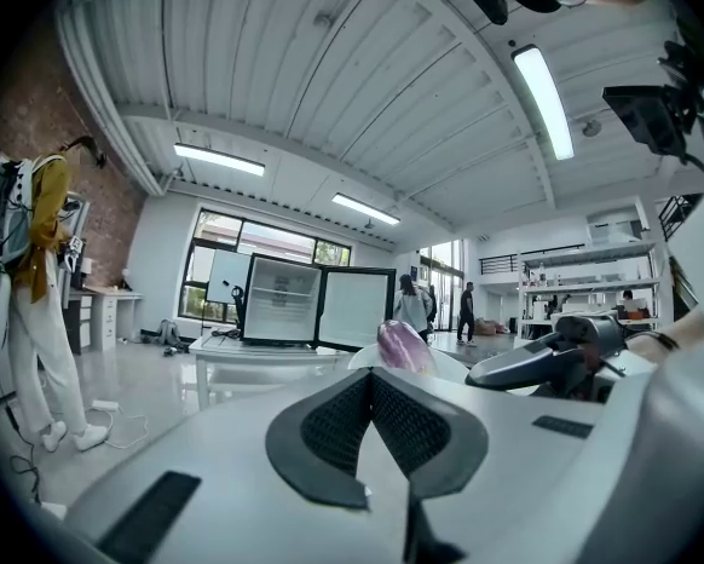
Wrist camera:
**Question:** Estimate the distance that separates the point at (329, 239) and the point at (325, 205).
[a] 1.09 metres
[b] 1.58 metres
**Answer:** [a] 1.09 metres

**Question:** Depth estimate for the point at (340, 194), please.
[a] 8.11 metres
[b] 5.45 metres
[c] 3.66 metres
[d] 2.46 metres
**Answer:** [d] 2.46 metres

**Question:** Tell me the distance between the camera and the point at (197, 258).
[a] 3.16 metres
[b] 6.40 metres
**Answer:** [a] 3.16 metres

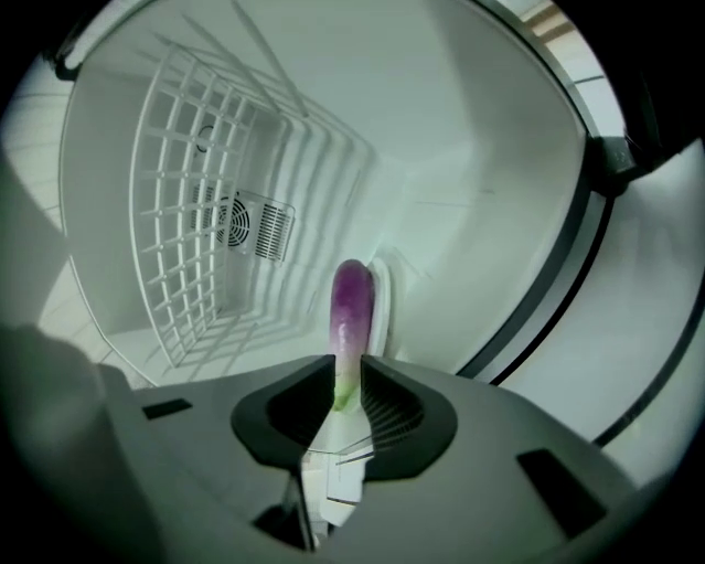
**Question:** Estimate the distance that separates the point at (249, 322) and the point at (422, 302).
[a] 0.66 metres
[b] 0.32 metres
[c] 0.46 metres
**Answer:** [b] 0.32 metres

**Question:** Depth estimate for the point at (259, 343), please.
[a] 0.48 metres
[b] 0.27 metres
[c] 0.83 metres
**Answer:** [b] 0.27 metres

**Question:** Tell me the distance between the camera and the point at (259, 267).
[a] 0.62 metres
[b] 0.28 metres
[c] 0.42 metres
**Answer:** [b] 0.28 metres

